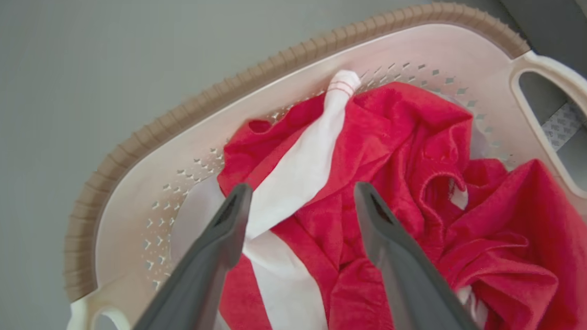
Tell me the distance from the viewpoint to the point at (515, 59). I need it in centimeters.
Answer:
The point at (515, 59) sits about 15.6 centimeters away.
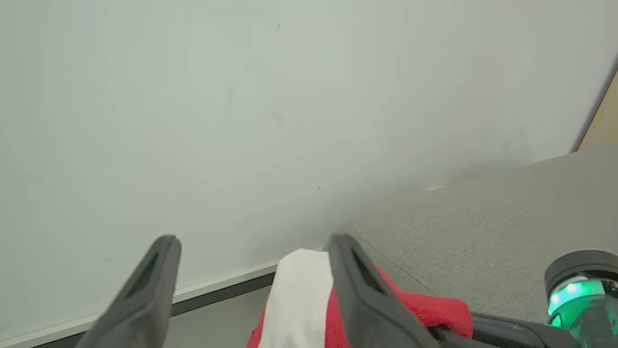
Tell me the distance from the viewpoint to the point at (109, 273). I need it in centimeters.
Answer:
The point at (109, 273) sits about 64.9 centimeters away.
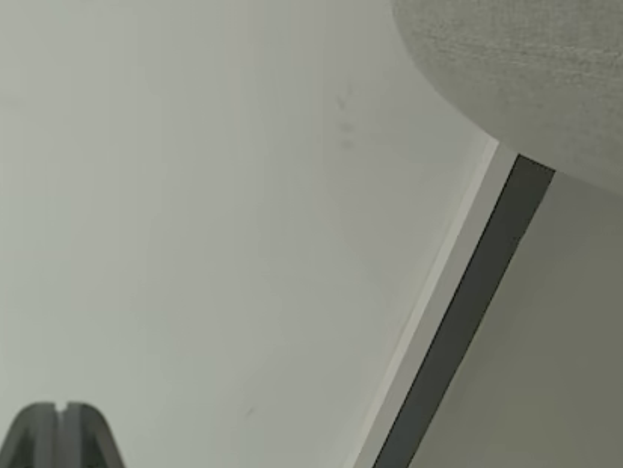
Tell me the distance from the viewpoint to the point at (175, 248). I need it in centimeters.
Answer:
The point at (175, 248) sits about 67.1 centimeters away.
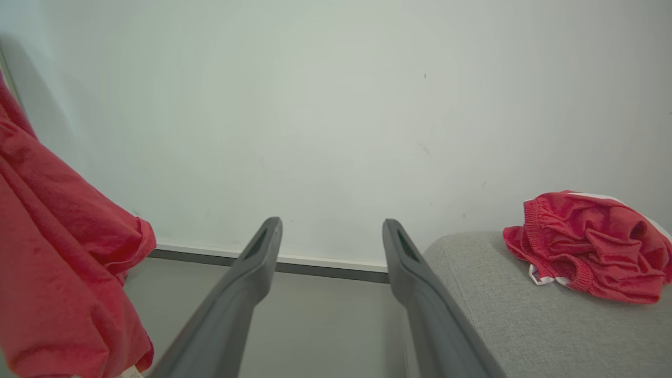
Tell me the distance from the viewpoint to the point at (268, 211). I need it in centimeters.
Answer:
The point at (268, 211) sits about 77.8 centimeters away.
